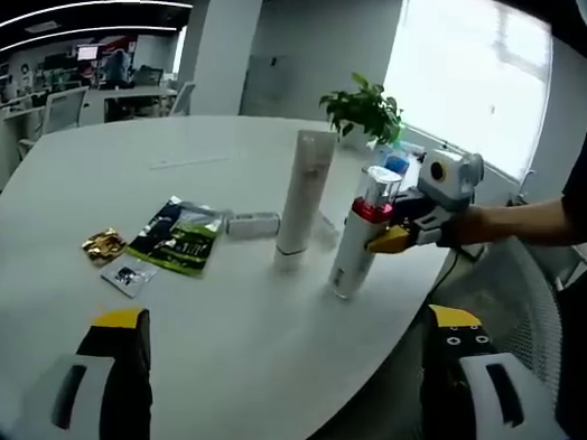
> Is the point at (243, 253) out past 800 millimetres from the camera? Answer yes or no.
No
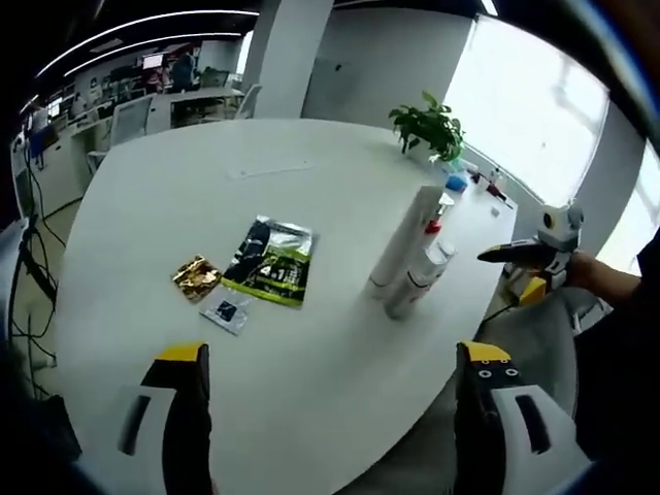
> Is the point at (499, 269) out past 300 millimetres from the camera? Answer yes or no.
Yes
